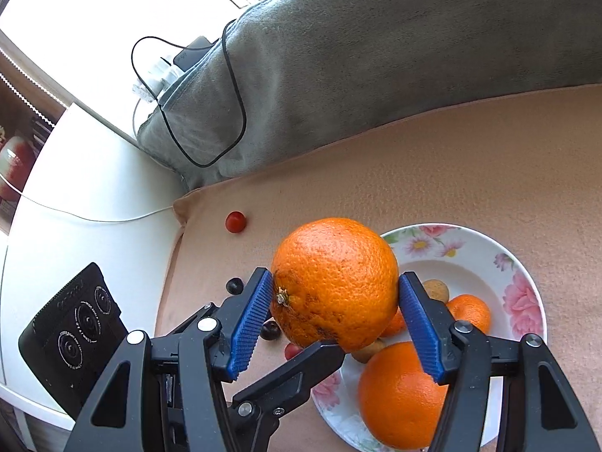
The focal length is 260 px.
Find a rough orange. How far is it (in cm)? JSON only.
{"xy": [334, 270], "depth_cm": 10.5}
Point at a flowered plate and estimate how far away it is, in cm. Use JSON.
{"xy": [456, 255], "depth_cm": 16.8}
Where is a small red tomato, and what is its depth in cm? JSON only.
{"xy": [236, 222], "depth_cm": 35.8}
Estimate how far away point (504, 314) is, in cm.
13.2
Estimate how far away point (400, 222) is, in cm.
23.0
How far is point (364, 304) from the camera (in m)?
0.101
